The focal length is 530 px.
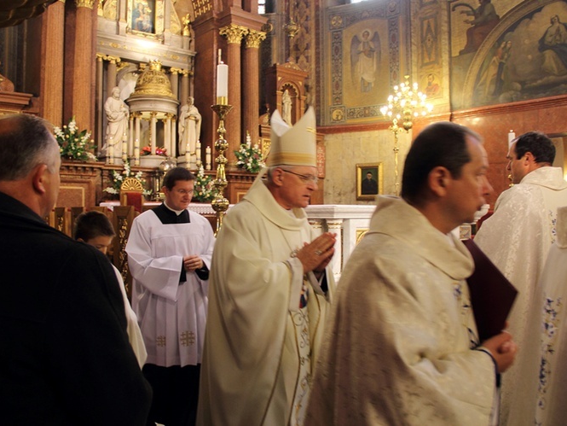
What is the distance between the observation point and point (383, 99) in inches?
583

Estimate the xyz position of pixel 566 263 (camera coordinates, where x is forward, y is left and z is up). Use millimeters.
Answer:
(2452, -1310, -233)

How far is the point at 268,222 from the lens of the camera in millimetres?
2944

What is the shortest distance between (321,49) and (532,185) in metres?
12.9

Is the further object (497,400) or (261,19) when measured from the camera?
(261,19)

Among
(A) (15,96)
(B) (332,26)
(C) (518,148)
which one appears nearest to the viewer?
(C) (518,148)

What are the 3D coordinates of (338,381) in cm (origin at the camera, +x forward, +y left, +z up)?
(156, -16, -50)

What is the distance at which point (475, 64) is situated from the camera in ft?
43.9

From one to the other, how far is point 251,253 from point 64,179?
8567 millimetres

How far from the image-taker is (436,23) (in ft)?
45.9

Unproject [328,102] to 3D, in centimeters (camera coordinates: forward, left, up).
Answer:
(1564, -134, 326)

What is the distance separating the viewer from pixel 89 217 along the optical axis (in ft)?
10.1

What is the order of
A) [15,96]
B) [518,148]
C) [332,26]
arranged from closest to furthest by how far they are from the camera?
[518,148] → [15,96] → [332,26]

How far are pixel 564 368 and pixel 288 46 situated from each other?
15015mm

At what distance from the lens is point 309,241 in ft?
10.5

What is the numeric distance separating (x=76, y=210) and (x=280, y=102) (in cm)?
924

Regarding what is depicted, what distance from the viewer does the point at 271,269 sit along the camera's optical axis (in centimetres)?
266

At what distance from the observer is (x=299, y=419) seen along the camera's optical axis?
2.65 m

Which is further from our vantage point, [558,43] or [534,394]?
[558,43]

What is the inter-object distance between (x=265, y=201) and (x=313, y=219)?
2.87m

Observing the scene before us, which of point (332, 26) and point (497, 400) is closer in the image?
point (497, 400)

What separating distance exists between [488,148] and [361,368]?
12.8 m

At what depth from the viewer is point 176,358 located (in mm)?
4092
